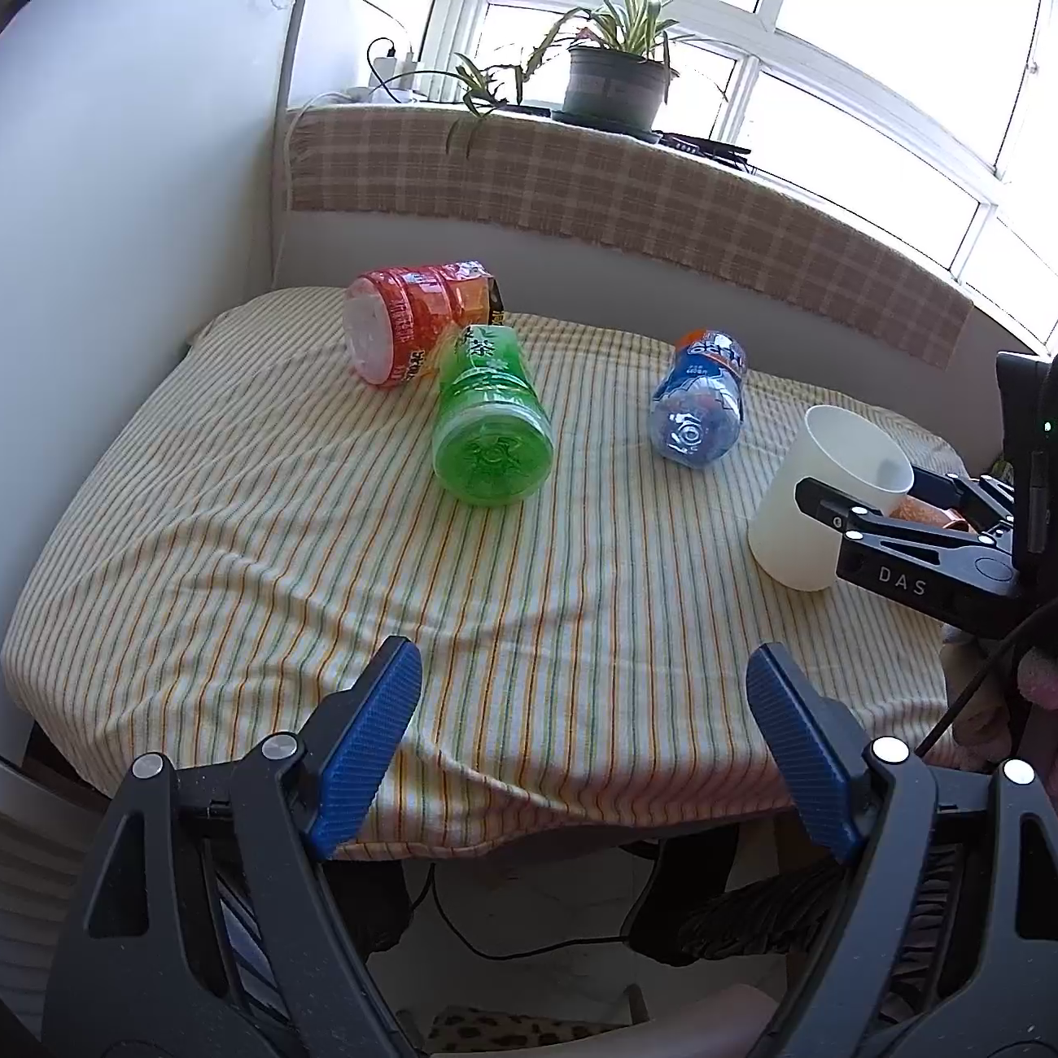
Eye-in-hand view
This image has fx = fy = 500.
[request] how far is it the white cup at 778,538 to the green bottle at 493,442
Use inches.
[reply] From the white cup at 778,538 to the green bottle at 493,442 it is 6.6 inches.
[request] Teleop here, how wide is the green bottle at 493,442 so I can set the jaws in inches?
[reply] The span of the green bottle at 493,442 from edge to edge is 2.2 inches.
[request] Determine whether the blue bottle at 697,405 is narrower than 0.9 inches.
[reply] Nope
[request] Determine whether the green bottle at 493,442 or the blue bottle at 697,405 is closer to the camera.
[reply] Of the two, the green bottle at 493,442 and the blue bottle at 697,405, the one nearest the camera is the green bottle.
